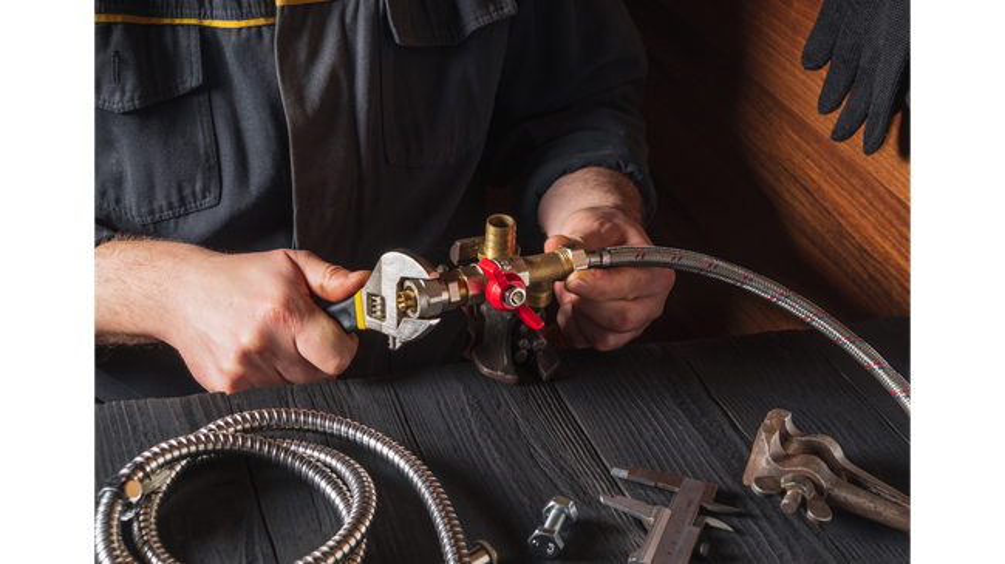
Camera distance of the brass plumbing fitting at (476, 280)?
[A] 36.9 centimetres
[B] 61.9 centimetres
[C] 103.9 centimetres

[B] 61.9 centimetres

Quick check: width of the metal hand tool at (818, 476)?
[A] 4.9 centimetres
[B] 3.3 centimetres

[A] 4.9 centimetres

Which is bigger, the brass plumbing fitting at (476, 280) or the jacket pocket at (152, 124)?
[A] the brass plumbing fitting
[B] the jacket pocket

[B] the jacket pocket

